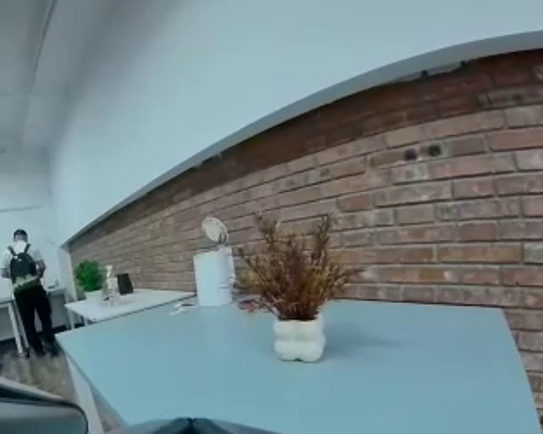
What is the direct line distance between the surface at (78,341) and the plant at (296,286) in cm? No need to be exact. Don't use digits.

sixty-seven centimetres

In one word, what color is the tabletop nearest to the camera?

Blue

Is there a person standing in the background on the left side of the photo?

Yes, a person is standing in the background on the left.

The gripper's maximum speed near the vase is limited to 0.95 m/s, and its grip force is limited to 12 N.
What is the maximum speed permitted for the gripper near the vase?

0.95 m/s

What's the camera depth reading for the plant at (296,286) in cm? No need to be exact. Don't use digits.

forty-three centimetres

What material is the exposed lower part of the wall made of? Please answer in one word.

Brick

